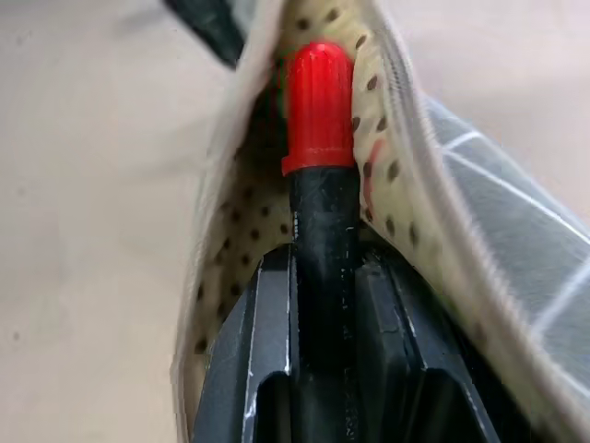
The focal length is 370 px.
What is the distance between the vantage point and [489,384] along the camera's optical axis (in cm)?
6.1

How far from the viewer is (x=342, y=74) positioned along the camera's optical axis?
8.8cm

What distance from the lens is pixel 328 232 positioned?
86 mm

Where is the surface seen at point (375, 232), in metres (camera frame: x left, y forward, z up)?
(-0.021, 0.089, -0.003)

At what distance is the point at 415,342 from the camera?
61mm

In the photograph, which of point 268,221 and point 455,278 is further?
point 268,221

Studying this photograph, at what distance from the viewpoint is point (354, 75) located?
0.090 m

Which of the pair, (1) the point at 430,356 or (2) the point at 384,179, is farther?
(2) the point at 384,179

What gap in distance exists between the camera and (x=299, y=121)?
0.090 meters

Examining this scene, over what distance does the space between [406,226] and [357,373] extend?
3.4 cm

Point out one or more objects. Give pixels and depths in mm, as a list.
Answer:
- bright red cap (319,101): 88 mm

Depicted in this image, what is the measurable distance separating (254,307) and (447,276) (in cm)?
4.0

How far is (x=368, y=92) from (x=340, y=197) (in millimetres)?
25

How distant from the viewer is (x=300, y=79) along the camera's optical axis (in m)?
0.089

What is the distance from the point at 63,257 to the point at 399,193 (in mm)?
146

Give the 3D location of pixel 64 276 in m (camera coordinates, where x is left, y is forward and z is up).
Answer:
(0.096, 0.154, -0.024)

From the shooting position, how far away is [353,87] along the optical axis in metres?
0.090
